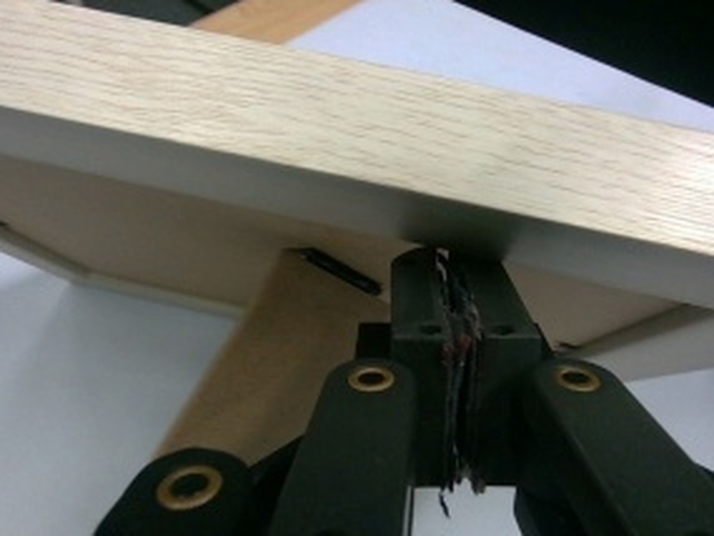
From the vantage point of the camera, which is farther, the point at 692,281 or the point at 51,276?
the point at 51,276

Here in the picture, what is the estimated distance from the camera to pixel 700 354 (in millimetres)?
157

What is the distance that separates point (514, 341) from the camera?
7.5 cm

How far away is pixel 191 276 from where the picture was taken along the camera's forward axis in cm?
24.3

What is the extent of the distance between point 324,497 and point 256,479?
0.015 meters

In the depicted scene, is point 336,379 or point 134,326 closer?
point 336,379

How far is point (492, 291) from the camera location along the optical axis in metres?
0.089

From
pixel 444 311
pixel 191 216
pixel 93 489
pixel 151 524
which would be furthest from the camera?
pixel 93 489

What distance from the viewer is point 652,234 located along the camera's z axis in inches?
3.60

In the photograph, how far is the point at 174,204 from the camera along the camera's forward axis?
161mm

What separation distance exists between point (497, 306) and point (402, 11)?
1.516 feet

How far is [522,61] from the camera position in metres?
0.440

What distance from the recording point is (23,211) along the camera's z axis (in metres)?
0.198

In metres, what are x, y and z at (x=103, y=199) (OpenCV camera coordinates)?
(-0.076, -0.021, 0.170)

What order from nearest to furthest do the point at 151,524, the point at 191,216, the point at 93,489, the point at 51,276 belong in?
the point at 151,524
the point at 191,216
the point at 93,489
the point at 51,276

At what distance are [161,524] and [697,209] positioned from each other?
0.095 meters

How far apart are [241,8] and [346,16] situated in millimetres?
106

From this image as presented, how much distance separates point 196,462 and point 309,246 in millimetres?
113

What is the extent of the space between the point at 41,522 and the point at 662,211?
0.242m

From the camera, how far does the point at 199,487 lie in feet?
0.200

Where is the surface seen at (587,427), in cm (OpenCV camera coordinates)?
(2.7, 1.8, 6.1)

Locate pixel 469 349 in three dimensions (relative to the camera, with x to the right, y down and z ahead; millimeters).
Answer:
(17, 12, 81)

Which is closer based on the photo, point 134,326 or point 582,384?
point 582,384
